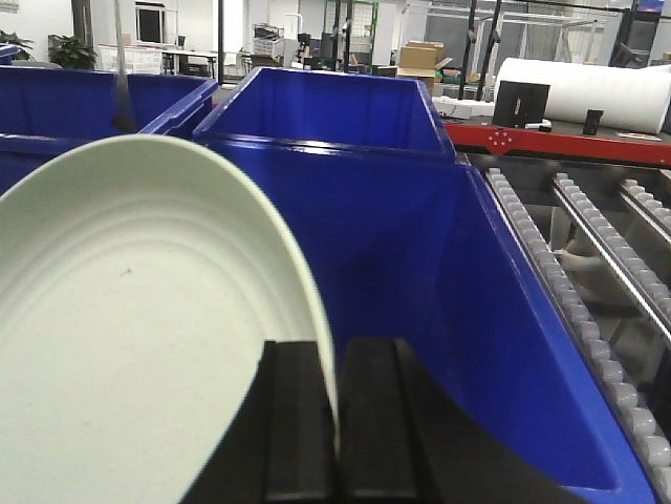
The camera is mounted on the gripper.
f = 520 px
**Question:** Is distance camera to point (256,271) smaller than 40 cm? Return a boolean.
**Answer:** true

**Question:** hey which is further back, point (29,79) or point (339,394)
**Answer:** Point (29,79) lies farther out.

**Question:** Check if point (509,335) is closer to camera than point (431,265). Return a boolean.
**Answer:** true

**Question:** From the camera, how far is point (327,234)?
**Answer:** 70.2 cm or so.

**Question:** Give the depth of point (343,233) relative to the camera.
**Answer:** About 70.0 cm.

**Question:** Give an estimate of the distance between point (509,335) and point (29,79).
**Answer:** 84.3 cm or so.

**Question:** Quick check: how far is point (343,233) from point (256,271)?
**Answer:** That's roughly 52.8 cm.

